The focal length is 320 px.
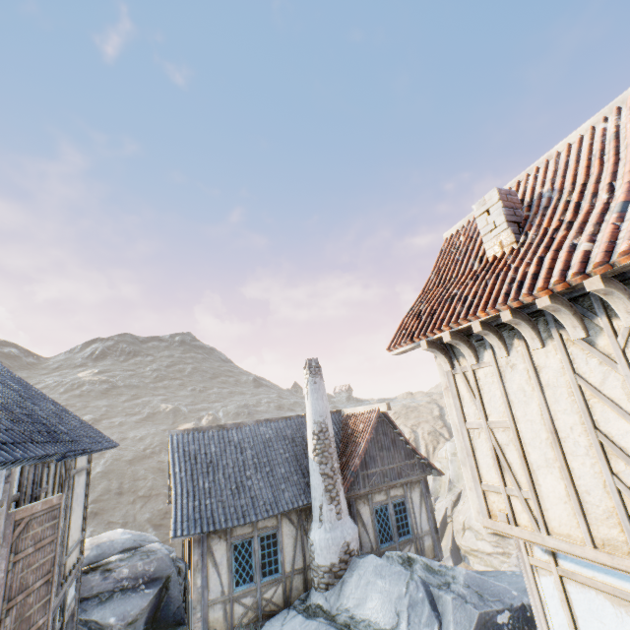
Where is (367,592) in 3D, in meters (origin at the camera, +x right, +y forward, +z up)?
(1.49, 8.91, -7.84)

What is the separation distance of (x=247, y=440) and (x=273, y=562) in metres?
4.11

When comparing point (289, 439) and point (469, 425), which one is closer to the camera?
point (469, 425)

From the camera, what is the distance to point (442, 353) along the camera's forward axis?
546 cm

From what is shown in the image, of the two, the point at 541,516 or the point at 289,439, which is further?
the point at 289,439

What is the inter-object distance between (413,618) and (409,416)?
54.4 m

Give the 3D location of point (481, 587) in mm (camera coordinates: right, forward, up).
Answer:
(4275, 8070, -6973)

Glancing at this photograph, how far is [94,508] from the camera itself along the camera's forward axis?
3234 centimetres

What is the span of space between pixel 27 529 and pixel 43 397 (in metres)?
6.52

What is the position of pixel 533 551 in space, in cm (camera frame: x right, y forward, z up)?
(332, 479, -360)

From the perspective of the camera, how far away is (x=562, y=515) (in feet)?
12.7

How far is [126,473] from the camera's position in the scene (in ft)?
130

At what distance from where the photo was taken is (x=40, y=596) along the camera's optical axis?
4445mm

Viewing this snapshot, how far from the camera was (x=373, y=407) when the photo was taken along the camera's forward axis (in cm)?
1323

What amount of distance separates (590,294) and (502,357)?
4.57 feet

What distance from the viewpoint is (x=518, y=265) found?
446cm

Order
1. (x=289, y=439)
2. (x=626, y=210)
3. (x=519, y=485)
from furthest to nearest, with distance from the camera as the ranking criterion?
(x=289, y=439) → (x=519, y=485) → (x=626, y=210)

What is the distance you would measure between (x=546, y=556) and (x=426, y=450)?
148 ft

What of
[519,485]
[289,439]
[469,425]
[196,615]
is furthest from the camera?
[289,439]

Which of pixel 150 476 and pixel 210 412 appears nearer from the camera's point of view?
pixel 150 476

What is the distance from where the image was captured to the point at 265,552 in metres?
10.4

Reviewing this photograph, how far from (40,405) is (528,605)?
12.6 meters

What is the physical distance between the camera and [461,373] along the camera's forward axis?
208 inches
